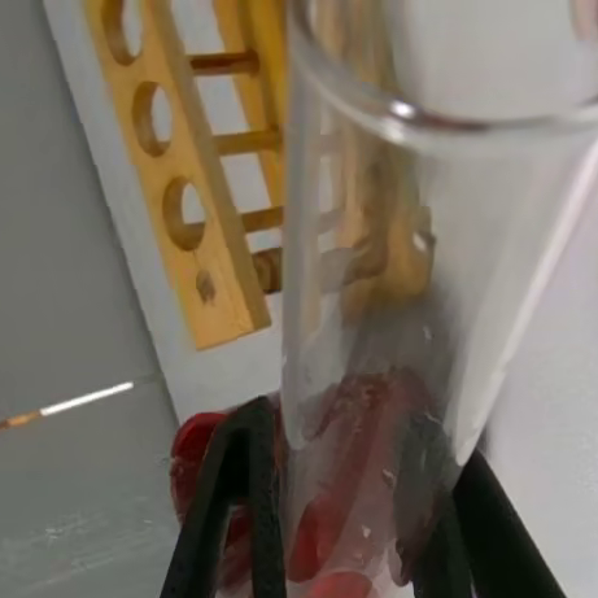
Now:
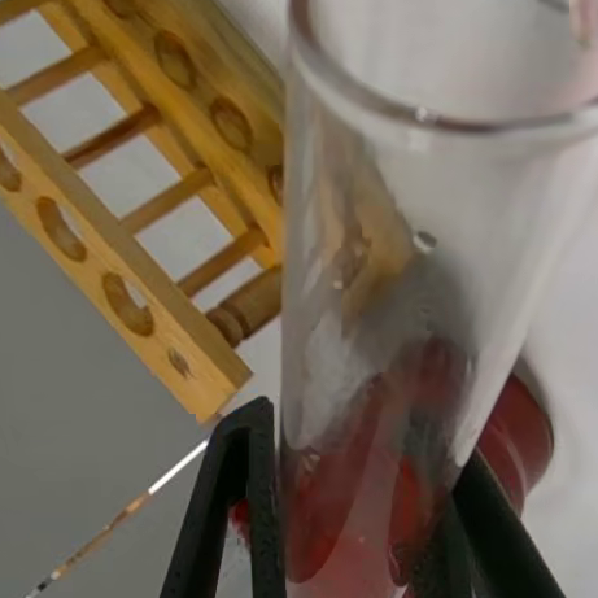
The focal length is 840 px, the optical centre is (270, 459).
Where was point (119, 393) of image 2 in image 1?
[76, 302]
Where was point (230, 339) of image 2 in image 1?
[267, 285]
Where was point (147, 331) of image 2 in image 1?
[188, 246]
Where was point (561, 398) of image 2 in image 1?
[499, 462]
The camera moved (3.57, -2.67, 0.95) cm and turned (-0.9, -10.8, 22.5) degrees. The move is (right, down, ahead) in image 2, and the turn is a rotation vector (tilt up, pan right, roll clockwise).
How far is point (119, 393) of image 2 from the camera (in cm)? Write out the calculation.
Same point in image 1: (76, 302)
Lens distortion: small
With the camera's turn undone = (76, 302) rotated by (0.9, 10.8, -22.5) degrees = (187, 347)
Parallax in x = 187 - 119 = 68 px
Pixels from centre = 187 - 270 = -83 px
Depth = (focal length * move right - pixels from centre * move ahead) / parallax = (840 * 3.57 - (-83) * 0.95) / 68 = (2998.8 - (-78.85)) / 68 = 3077.65 / 68 = 45.3 cm
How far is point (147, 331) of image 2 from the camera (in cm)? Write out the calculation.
Same point in image 1: (188, 246)
Lens distortion: small
With the camera's turn undone = (188, 246) rotated by (0.9, 10.8, -22.5) degrees = (265, 251)
Parallax in x = 265 - 147 = 118 px
Pixels from centre = 265 - 270 = -5 px
Depth = (focal length * move right - pixels from centre * move ahead) / parallax = (840 * 3.57 - (-5) * 0.95) / 118 = (2998.8 - (-4.75)) / 118 = 3003.55 / 118 = 25.5 cm
